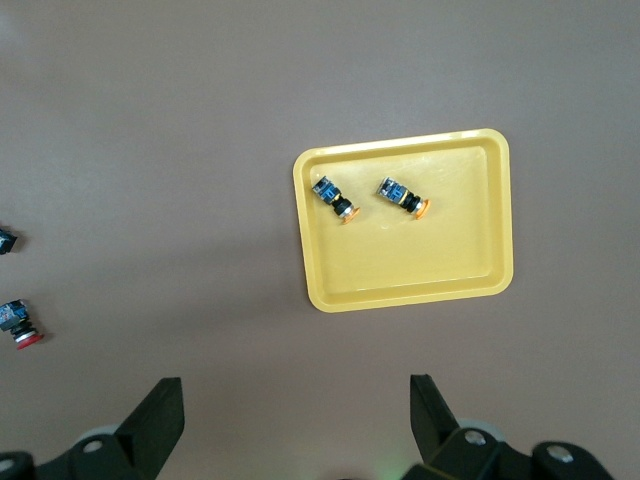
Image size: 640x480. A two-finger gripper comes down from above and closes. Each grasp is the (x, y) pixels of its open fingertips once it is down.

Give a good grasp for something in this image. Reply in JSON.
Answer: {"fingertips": [[325, 209], [347, 188]]}

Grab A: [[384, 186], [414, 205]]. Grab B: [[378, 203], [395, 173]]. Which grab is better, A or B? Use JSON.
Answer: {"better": "B", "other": "too_narrow"}

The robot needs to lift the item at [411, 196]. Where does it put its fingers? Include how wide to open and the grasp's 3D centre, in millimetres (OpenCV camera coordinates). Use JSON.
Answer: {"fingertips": [[393, 210], [410, 184]], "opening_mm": 48, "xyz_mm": [127, -71, 620]}

